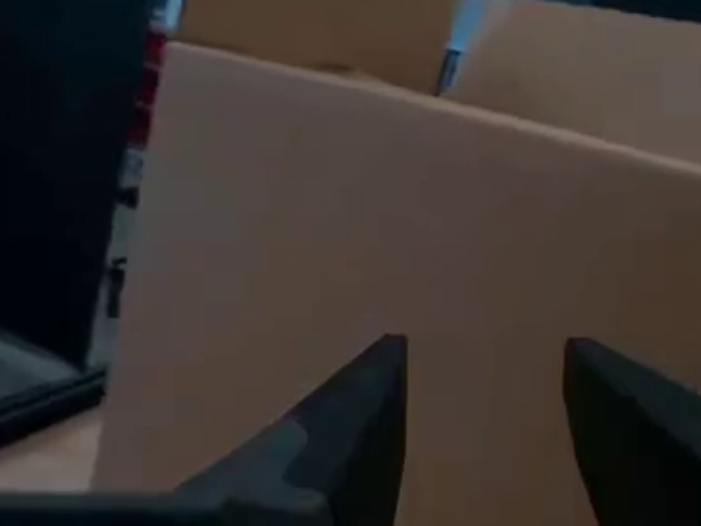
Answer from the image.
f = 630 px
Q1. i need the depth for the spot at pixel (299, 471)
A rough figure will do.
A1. about 6 cm

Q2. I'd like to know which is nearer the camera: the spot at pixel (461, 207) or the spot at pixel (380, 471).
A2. the spot at pixel (380, 471)

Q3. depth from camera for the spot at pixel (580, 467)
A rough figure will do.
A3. about 9 cm

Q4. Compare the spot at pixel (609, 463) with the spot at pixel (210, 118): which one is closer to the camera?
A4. the spot at pixel (609, 463)

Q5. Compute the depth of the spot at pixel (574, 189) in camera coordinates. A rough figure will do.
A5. about 19 cm

